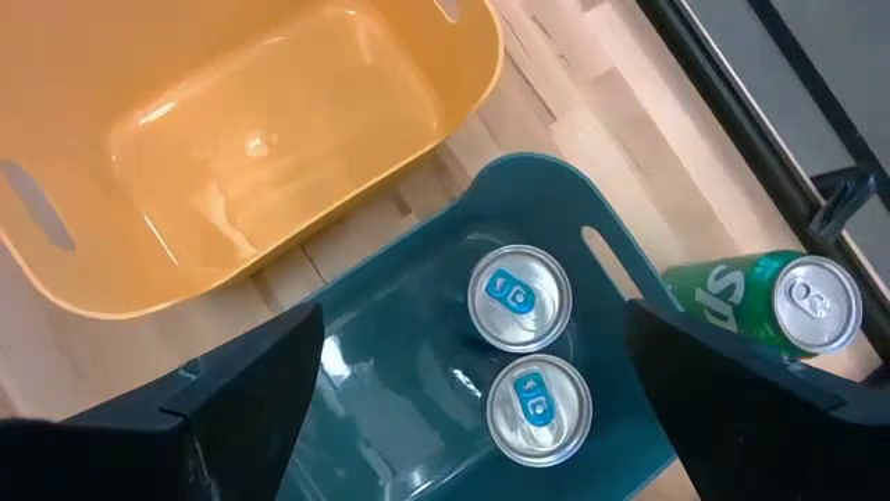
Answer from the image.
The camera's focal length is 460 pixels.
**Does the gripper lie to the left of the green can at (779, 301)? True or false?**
true

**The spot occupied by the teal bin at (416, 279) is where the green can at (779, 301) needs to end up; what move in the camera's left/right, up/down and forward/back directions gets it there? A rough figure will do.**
21 cm to the left, 1 cm up, 10 cm forward

